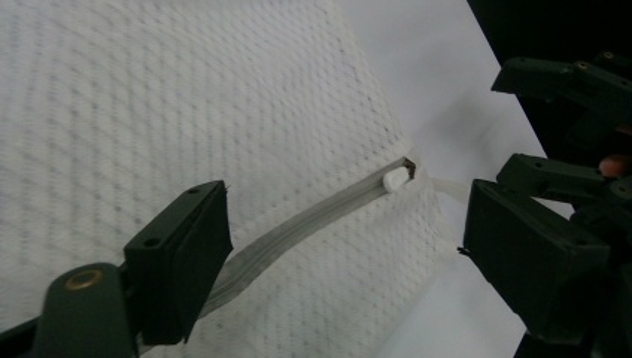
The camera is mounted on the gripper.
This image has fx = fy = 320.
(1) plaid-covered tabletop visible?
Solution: Nope
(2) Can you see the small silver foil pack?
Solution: Nope
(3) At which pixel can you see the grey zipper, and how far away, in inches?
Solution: (298,227), 6.0 in
